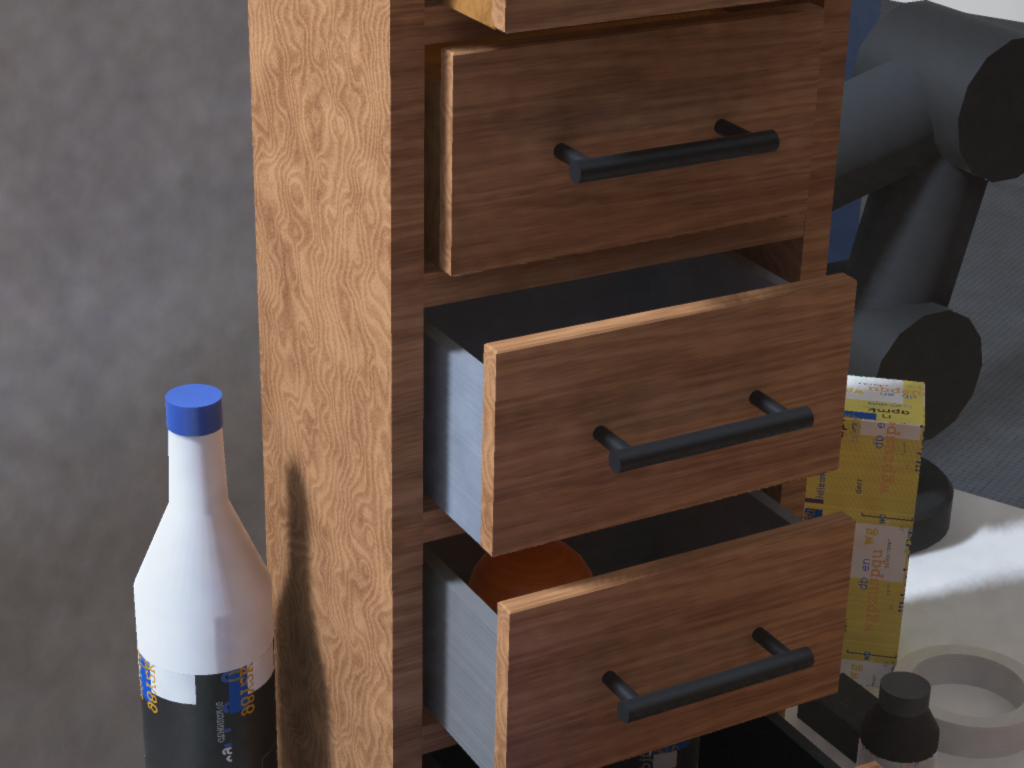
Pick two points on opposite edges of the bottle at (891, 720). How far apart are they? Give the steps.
True size ≈ 4.3 cm
Edge pixels: (863, 717), (937, 725)
Size in the image = √((937 - 863)² + (725 - 717)²) = 74 px
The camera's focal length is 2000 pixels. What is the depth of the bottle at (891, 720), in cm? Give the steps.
Distance from the camera = focal length × true size / size in the image = 2000 × 4.3 / 74 = 116.2 cm
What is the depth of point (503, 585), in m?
1.083
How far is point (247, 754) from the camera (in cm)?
112.7
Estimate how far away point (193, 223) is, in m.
1.534
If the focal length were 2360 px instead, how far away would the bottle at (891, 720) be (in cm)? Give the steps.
Distance from the camera = focal length × true size / size in the image = 2360 × 4.3 / 74 = 137.1 cm
